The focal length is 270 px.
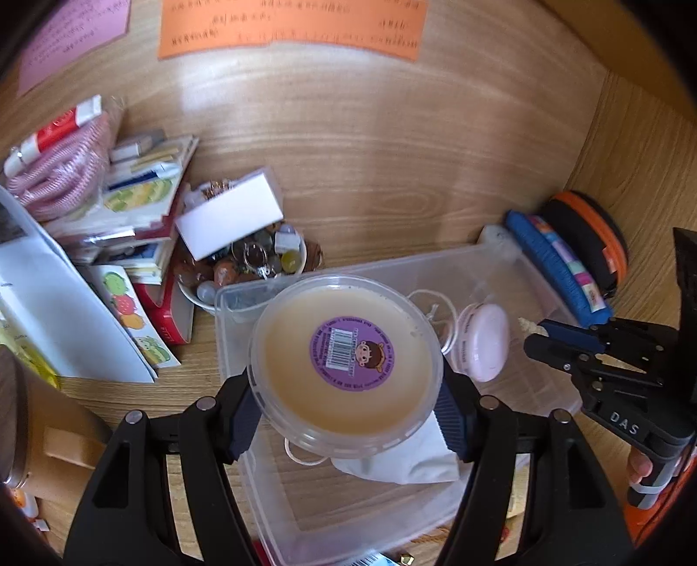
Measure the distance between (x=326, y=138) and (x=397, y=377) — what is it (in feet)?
0.652

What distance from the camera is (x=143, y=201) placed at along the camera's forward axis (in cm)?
10.7

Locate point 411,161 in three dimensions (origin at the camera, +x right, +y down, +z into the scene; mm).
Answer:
(63, -119, 241)

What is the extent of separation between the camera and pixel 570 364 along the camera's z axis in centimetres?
11.8

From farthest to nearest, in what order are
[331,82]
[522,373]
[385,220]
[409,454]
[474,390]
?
[385,220], [522,373], [331,82], [409,454], [474,390]

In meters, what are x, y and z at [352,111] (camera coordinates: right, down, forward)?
(0.003, -0.143, 0.192)

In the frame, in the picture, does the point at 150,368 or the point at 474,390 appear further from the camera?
the point at 150,368

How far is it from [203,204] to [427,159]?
21.0 cm

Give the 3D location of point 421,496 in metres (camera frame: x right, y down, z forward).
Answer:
(0.051, 0.150, 0.138)

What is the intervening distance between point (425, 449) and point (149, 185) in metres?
0.222

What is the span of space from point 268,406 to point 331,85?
217 millimetres

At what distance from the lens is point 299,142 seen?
0.201 metres

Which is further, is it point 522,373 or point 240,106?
point 522,373

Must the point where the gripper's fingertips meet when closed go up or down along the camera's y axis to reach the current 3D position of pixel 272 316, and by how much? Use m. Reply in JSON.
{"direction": "up", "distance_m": 0.023}

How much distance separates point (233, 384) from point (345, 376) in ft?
0.130

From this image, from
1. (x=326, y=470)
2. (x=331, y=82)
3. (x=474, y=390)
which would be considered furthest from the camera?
(x=331, y=82)

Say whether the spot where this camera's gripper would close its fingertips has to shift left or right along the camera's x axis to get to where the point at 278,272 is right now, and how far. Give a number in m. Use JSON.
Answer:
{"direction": "left", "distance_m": 0.052}

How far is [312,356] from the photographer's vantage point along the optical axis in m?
0.082

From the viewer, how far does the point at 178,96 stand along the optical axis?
0.448 feet

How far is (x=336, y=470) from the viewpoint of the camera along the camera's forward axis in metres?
0.149

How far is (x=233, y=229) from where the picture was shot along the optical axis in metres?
0.162

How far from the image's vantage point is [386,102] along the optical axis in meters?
0.191

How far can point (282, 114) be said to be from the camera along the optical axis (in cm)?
17.9

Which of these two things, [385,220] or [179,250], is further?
[385,220]

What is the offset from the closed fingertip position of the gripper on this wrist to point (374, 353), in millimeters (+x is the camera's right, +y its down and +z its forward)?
(9, -11, -43)

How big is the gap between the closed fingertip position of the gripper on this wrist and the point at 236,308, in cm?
8.2
